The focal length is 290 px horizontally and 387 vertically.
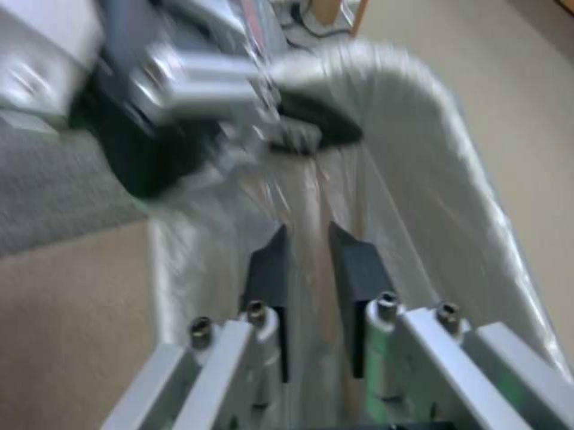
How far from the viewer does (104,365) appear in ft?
1.355

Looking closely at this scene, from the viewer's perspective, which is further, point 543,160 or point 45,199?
point 45,199

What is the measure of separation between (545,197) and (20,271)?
25.37 inches

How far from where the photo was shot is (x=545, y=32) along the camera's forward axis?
216 millimetres

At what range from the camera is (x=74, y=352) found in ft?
1.337

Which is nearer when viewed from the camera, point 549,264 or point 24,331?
point 549,264

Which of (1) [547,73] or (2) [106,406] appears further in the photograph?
(2) [106,406]

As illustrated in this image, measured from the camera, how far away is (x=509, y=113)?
25.0cm

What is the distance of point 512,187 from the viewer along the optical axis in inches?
10.29

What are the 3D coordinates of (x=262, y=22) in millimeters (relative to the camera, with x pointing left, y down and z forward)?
(58, -323, 649)

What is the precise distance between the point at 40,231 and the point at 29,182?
0.080 m

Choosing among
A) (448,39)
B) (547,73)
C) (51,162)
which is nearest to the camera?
(547,73)

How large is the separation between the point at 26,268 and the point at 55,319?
0.262 feet

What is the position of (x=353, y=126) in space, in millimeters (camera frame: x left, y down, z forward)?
(-35, -35, 157)

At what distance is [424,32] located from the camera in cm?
30.5

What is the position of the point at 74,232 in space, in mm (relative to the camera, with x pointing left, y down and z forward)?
(352, 22, 475)

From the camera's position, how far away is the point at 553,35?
0.212 m

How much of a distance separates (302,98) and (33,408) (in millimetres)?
468

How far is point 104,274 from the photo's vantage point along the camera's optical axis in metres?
0.463

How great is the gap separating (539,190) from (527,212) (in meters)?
0.019

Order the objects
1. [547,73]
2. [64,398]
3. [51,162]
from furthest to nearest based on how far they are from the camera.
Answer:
1. [51,162]
2. [64,398]
3. [547,73]

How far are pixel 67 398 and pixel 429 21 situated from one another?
0.558 m

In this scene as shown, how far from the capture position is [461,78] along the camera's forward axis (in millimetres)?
281
